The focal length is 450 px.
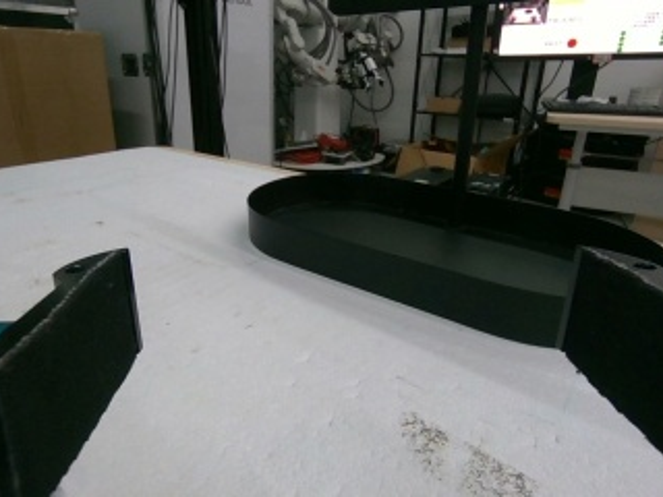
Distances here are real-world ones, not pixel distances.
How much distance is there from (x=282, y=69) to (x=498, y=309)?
3.19 meters

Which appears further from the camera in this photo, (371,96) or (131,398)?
(371,96)

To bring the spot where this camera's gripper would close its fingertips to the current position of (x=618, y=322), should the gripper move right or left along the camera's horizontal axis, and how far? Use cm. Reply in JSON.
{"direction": "right", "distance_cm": 5.0}

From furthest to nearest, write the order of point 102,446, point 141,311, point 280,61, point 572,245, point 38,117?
1. point 280,61
2. point 38,117
3. point 572,245
4. point 141,311
5. point 102,446

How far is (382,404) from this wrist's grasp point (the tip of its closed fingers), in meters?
0.10

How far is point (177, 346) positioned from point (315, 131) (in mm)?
3147

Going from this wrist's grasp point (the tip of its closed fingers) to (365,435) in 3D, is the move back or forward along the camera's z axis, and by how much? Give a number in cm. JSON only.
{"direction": "forward", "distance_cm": 6.0}

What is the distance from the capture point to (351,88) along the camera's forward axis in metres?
3.36

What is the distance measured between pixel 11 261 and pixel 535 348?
0.34 meters

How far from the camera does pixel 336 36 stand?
3121 mm

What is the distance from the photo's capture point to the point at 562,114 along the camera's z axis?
4.341ft

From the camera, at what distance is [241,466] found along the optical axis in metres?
0.16

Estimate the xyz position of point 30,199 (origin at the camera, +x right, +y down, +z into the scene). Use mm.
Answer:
(-307, -50, 434)

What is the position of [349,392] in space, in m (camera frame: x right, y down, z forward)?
(0.007, 0.062, 0.195)

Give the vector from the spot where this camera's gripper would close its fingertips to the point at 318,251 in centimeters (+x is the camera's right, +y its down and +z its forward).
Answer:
(-1.0, -0.6, 18.2)

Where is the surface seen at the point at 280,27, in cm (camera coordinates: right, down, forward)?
(-33.4, -144.0, 290.9)

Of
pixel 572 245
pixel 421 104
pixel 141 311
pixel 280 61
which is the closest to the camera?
pixel 141 311

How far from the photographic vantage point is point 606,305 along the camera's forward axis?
0.09 m

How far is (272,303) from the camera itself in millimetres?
264

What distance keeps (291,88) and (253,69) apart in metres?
0.65

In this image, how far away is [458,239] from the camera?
0.36 meters

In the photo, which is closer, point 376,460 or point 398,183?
point 376,460

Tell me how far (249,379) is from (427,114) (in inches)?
135.71

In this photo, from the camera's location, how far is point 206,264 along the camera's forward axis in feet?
1.01

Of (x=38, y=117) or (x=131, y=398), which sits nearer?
(x=131, y=398)

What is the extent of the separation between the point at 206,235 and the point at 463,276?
210 mm

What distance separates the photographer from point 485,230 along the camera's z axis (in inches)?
14.83
